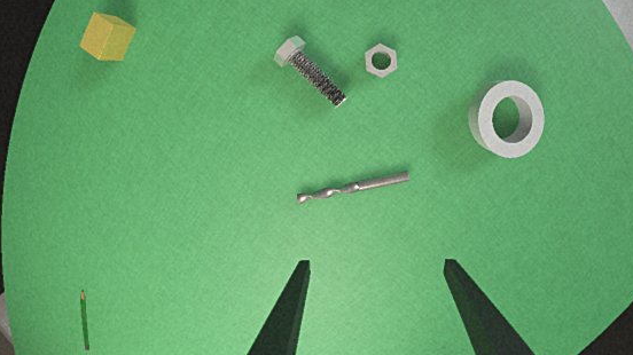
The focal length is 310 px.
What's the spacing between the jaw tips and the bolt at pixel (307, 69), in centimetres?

~13.1 cm

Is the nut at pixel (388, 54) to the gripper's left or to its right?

Right

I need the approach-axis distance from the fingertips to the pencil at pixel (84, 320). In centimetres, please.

~11.2 cm

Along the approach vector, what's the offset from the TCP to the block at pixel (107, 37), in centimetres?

~8.7 cm

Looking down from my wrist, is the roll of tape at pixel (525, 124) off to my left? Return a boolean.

False

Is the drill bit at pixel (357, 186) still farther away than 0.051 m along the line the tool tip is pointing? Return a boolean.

True

